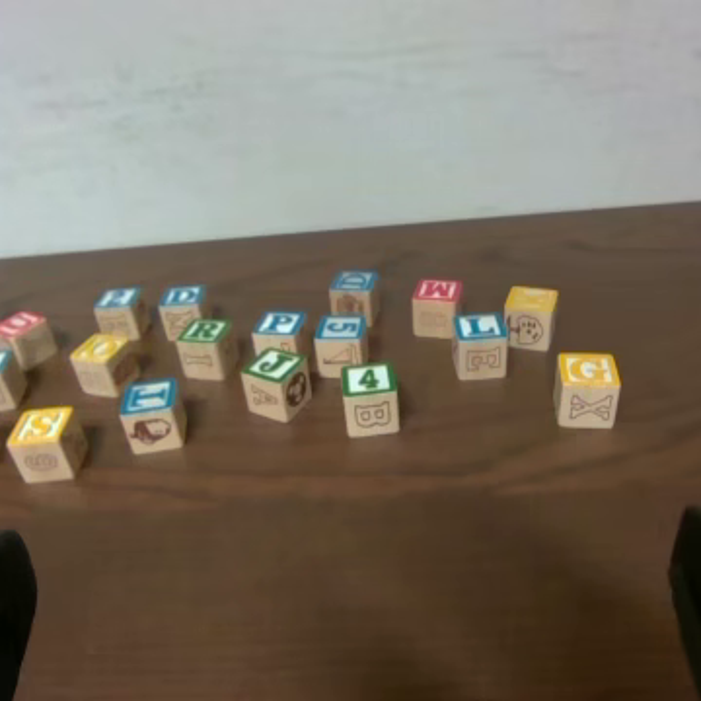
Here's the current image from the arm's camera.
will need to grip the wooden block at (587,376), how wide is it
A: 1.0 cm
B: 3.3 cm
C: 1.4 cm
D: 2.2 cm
B

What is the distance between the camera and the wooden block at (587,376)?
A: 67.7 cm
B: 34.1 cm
B

